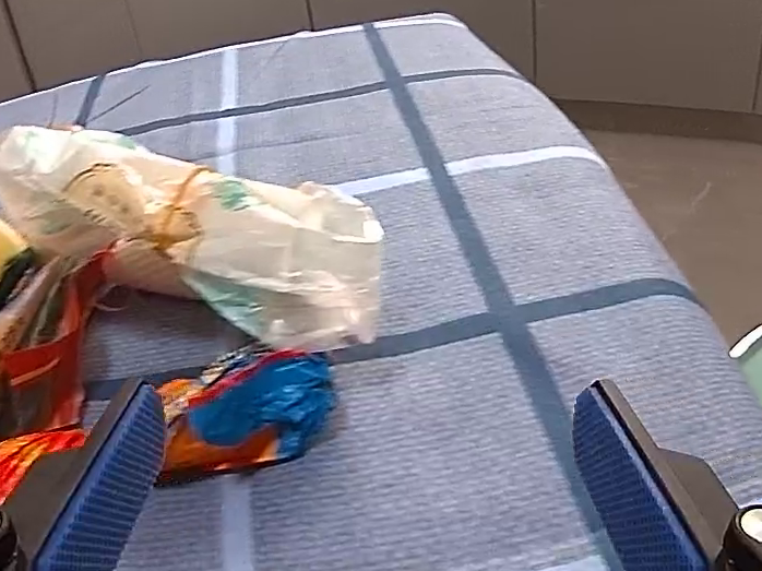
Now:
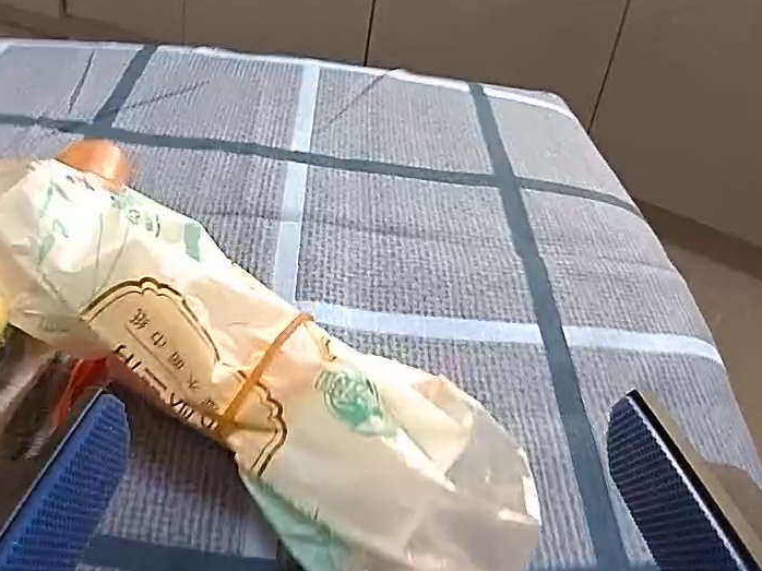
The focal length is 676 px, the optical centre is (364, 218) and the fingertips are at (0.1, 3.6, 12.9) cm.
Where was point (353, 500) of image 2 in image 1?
[246, 255]
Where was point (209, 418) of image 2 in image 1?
[152, 241]
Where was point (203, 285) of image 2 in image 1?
[133, 160]
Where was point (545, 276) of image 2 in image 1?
[429, 135]
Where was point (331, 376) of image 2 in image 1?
[217, 185]
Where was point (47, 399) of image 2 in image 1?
[65, 292]
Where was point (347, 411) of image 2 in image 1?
[228, 201]
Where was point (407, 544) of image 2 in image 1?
[289, 277]
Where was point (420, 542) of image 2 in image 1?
[296, 272]
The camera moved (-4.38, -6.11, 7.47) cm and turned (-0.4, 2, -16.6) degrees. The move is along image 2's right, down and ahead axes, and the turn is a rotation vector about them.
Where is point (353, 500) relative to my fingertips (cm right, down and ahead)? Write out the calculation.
Same point in image 1: (246, 255)
Lens distortion: noticeable, but triangulation still works here
Without the rotation = (246, 255) rotated by (0.4, -2, 16.6) degrees = (217, 212)
Shift in y = 212 - 500 = -288 px
Pixels from centre = 212 - 218 = -6 px
Depth = (focal length * move down - pixels from centre * move ahead) / shift = (676 * (-6.11) - (-6) * 7.47) / (-288) = (-4130.36 - (-44.82)) / (-288) = -4085.54 / (-288) = 14.2 cm
Right of the camera ≈ -0.2 cm
Down from the camera ≈ 6.3 cm
From the fingertips = (right, down, depth) - fingertips = (-0.2, 6.3, 14.2) - (0.1, 3.6, 12.9) = (-0.3, 2.7, 1.3) cm
Between the fingers? no
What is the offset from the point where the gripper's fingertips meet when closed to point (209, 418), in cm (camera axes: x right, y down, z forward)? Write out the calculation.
Same point in image 1: (152, 241)
Lens distortion: small
Without the rotation = (152, 241) rotated by (0.4, -2, 16.6) degrees = (129, 171)
Shift in y = 171 - 418 = -247 px
Pixels from centre = 171 - 218 = -47 px
Depth = (focal length * move down - pixels from centre * move ahead) / shift = (676 * (-6.11) - (-47) * 7.47) / (-247) = (-4130.36 - (-351.09)) / (-247) = -3779.27 / (-247) = 15.3 cm
Right of the camera ≈ -3.7 cm
Down from the camera ≈ 4.8 cm
From the fingertips = (right, down, depth) - fingertips = (-3.7, 4.8, 15.3) - (0.1, 3.6, 12.9) = (-3.8, 1.2, 2.4) cm
Between the fingers? no
